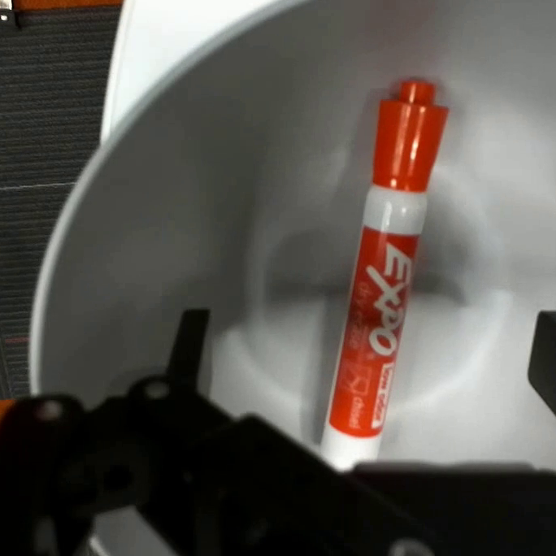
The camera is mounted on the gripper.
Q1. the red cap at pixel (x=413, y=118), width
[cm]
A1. 1.7 cm

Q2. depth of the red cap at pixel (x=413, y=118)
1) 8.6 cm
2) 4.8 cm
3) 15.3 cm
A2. 3) 15.3 cm

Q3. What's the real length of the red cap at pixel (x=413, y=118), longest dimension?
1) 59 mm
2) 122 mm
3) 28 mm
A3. 3) 28 mm

